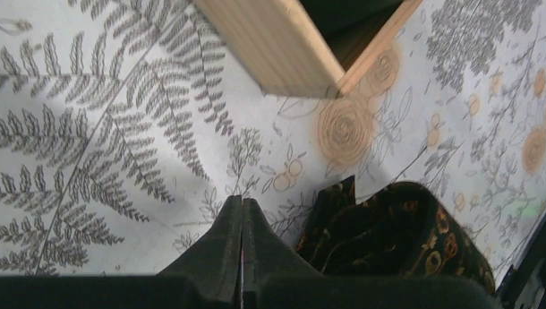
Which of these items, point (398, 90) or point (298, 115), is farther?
point (398, 90)

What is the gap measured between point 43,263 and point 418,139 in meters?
0.212

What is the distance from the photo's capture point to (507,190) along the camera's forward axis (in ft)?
1.048

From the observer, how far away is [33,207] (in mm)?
130

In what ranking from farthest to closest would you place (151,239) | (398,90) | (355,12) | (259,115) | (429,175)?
1. (429,175)
2. (398,90)
3. (259,115)
4. (151,239)
5. (355,12)

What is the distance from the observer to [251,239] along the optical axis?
9.8 cm

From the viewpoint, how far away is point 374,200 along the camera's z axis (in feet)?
0.579

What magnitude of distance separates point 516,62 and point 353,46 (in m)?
0.215

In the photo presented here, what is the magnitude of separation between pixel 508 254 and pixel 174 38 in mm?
335

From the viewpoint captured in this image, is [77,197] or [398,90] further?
[398,90]

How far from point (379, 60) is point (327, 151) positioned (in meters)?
0.060

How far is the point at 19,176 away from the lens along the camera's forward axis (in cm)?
12.6

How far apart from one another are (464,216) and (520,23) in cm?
14.7

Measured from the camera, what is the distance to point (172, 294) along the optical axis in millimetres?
33

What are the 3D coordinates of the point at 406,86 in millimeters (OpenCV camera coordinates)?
(78, -40, 231)

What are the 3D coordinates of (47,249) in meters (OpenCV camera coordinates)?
(-0.082, 0.035, 0.135)

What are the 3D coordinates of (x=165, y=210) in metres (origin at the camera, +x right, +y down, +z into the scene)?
(-0.045, 0.024, 0.158)

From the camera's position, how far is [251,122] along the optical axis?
0.575 feet

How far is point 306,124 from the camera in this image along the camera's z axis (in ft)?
0.635

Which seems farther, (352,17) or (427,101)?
(427,101)

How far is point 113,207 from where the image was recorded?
0.479 feet

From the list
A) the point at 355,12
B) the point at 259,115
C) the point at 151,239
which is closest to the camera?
the point at 355,12

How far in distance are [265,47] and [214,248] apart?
0.082m
